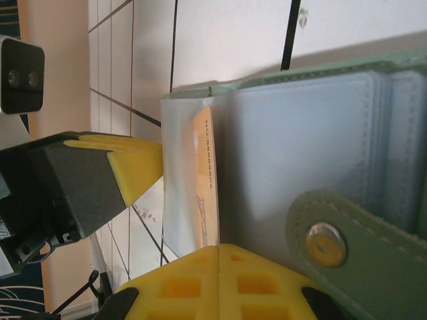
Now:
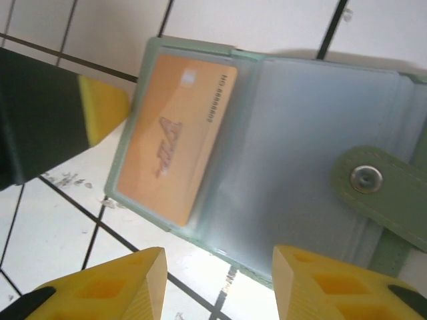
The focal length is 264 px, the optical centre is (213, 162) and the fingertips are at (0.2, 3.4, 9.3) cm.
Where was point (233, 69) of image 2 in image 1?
[208, 111]
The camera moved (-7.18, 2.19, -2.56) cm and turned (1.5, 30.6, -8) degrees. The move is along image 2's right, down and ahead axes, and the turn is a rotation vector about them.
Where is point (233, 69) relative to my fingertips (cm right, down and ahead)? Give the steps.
Same point in image 1: (208, 111)
Lens distortion: small
With the camera's turn undone = (208, 111) rotated by (-1.5, -30.6, 8) degrees = (60, 99)
Disparity in x = 60 - 233 = -173 px
Pixels from centre = 60 - 213 = -153 px
Depth = (focal length · move right - pixels from centre · move ahead) / disparity = (264 · (-7.18) - (-153) · (-2.56)) / (-173) = (-1895.52 - 391.68) / (-173) = -2287.2 / (-173) = 13.2 cm
Right of the camera = (x - centre x) · depth / focal length = (233 - 213) · 13.2 / 264 = 1.0 cm
Down from the camera = (y - centre y) · depth / focal length = (69 - 162) · 13.2 / 264 = -4.6 cm
From the fingertips = (right, down, depth) - fingertips = (1.0, -4.6, 13.2) - (0.2, 3.4, 9.3) = (0.8, -8.0, 3.9) cm
If I closed now, would that point be between the fingertips? no
